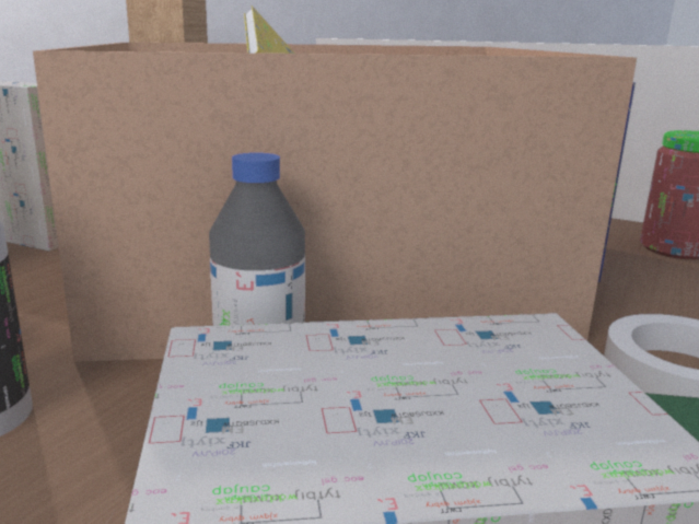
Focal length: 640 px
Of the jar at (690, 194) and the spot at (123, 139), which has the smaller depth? The spot at (123, 139).
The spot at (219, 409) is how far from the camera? About 28.9 centimeters.
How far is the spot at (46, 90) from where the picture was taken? About 39.8 centimeters.
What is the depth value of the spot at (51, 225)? About 68.6 centimeters.
